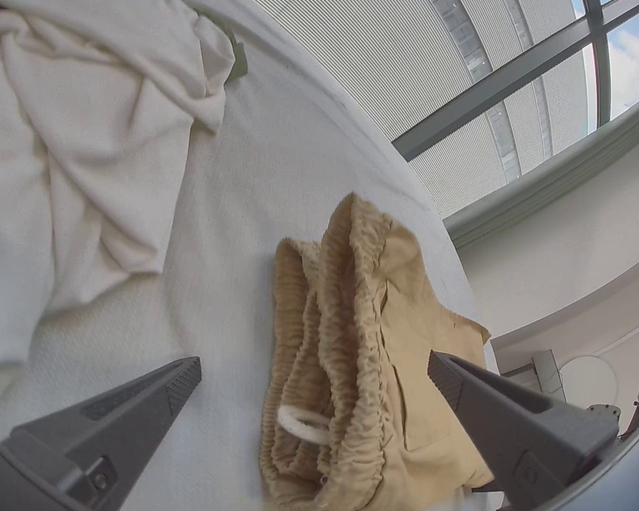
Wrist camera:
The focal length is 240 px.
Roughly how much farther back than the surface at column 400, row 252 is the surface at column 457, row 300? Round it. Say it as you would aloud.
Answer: forty-three centimetres
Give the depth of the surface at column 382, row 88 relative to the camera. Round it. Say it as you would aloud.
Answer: one hundred nine centimetres
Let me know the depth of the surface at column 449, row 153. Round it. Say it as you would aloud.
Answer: one hundred thirty-five centimetres
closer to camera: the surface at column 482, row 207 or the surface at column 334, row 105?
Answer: the surface at column 334, row 105
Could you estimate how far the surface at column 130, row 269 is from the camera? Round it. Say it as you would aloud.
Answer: eight centimetres
